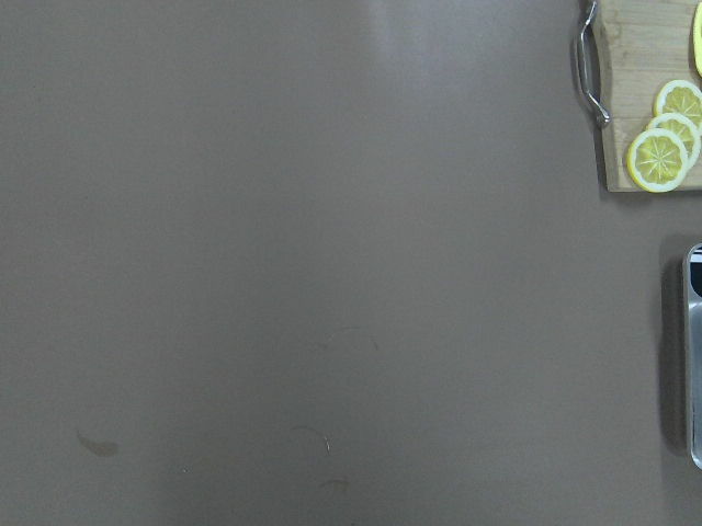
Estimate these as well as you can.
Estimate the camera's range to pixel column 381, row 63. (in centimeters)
43.7

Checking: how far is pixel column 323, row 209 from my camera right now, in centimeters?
42.0

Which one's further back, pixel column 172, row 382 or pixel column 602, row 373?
pixel column 602, row 373

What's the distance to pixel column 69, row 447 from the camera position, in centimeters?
37.2

